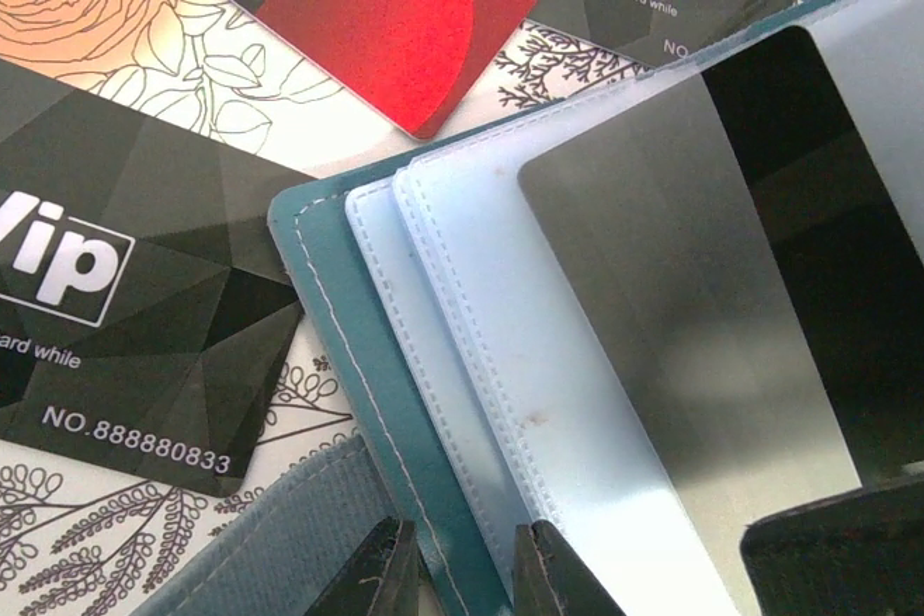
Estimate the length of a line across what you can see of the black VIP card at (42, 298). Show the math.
Actual size ≈ 5.4 cm
Edge pixels: (5, 439), (96, 97)
Size in the image = √((96 - 5)² + (439 - 97)²) = 354 px
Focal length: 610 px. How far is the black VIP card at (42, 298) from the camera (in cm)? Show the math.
Depth = focal length × actual size / size in the image = 610 × 5.4 / 354 = 9.3 cm
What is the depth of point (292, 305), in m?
0.099
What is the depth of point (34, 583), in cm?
8.5
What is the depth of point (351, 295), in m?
0.095
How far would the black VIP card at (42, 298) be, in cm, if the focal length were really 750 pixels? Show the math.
Depth = focal length × actual size / size in the image = 750 × 5.4 / 354 = 11.4 cm
